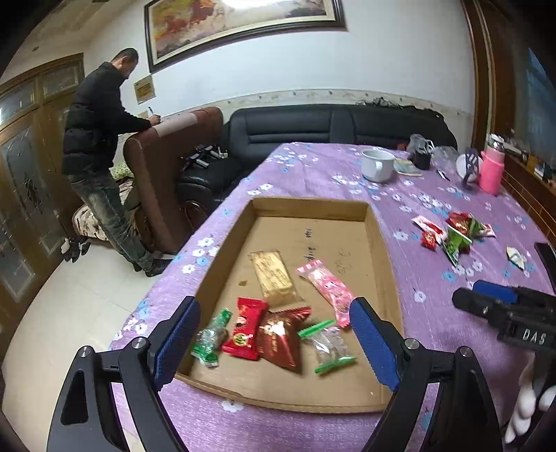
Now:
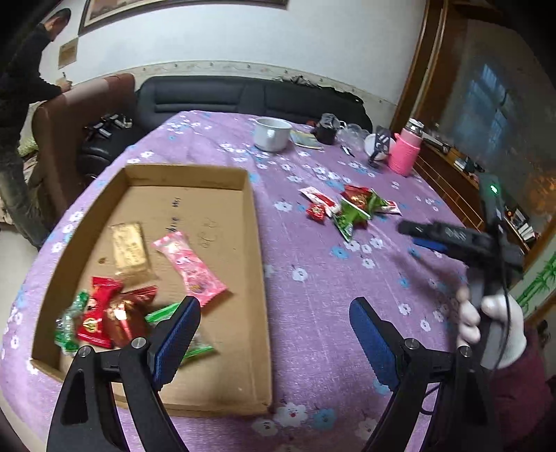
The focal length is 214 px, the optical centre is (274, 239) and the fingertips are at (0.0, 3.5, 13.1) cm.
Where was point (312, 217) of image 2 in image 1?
[426, 245]
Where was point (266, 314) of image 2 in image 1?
[404, 327]
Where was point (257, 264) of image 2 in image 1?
[393, 287]
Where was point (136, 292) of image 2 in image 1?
[290, 312]
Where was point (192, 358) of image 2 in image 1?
[334, 367]
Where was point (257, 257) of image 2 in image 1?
[392, 282]
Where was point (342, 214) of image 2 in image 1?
[449, 241]
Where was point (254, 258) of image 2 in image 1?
[389, 282]
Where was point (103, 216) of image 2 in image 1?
[238, 243]
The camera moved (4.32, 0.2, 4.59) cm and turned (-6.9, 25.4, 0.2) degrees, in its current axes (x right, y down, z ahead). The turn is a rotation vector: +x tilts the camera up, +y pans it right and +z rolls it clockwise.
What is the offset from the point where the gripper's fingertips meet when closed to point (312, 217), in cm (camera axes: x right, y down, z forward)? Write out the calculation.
Same point in image 1: (426, 245)
Lens distortion: too large to triangulate
Depth by eye ~ 31.7 cm
Right of the camera ~ 5.8 cm
Down from the camera ~ -3.3 cm
Offset = (right, down, depth) - fingertips = (5.8, -3.3, 31.7) - (0.0, 3.5, 13.1) = (5.8, -6.8, 18.6) cm
Between the fingers? no
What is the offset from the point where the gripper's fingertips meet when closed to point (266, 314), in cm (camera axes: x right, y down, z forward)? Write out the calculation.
Same point in image 1: (404, 327)
Lens distortion: too large to triangulate
Depth by eye ~ 15.4 cm
Right of the camera ~ -0.6 cm
Down from the camera ~ 5.6 cm
Offset = (right, down, depth) - fingertips = (-0.6, 5.6, 15.4) - (0.0, 3.5, 13.1) = (-0.6, 2.1, 2.3) cm
Between the fingers? no
